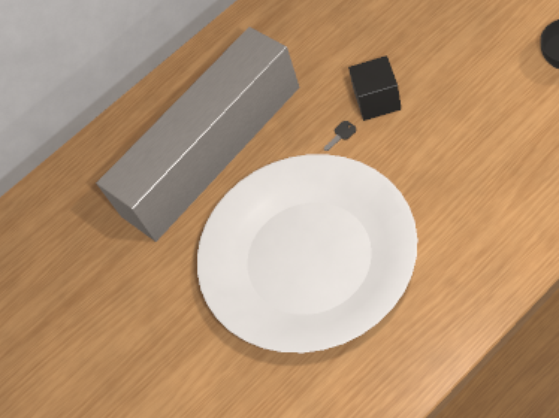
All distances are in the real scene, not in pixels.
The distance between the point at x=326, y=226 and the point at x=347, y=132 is 12.6 centimetres.
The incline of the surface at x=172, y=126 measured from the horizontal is 0 deg.
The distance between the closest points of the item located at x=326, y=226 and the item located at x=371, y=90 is 6.7 centimetres.
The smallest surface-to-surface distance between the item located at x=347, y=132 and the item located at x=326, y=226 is 3.1 centimetres.
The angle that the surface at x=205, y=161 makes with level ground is 90 deg.
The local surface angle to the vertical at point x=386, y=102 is 0 deg.
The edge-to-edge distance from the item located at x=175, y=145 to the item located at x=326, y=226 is 4.1 centimetres.
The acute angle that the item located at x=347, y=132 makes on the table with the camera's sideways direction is 44 deg.
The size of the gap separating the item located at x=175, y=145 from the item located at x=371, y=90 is 6.8 centimetres.
